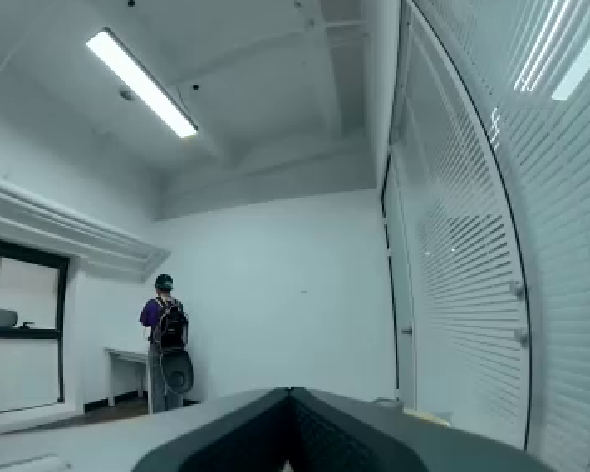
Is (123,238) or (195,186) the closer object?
(123,238)

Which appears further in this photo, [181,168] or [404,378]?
[181,168]

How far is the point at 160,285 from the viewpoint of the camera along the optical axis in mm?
2368

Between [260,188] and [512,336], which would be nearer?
[512,336]

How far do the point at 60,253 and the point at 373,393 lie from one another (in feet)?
11.939

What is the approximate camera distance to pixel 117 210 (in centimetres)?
279.2

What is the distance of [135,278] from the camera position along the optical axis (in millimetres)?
3028

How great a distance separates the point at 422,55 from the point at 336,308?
212.6 centimetres

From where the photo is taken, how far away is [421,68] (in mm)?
922

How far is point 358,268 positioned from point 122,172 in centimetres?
313.3

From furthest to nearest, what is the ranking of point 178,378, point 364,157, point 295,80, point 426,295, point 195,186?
point 195,186, point 364,157, point 295,80, point 178,378, point 426,295

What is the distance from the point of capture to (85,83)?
1.926 metres

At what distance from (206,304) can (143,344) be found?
1010 millimetres

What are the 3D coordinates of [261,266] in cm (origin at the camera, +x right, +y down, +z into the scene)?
(-36.9, 33.8, 275.9)

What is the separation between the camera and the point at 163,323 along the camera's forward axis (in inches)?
84.12

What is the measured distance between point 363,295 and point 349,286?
0.155 meters

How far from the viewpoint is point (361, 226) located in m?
2.561

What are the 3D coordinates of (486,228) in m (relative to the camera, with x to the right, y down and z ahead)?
(0.527, -0.032, 0.606)

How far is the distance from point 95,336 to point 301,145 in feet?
11.117

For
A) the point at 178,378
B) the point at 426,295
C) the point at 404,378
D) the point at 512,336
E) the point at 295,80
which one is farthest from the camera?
the point at 295,80

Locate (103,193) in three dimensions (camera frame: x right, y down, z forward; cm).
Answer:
(-228.3, -56.3, 260.2)

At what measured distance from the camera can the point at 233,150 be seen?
131.01 inches

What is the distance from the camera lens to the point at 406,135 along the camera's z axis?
1366 mm
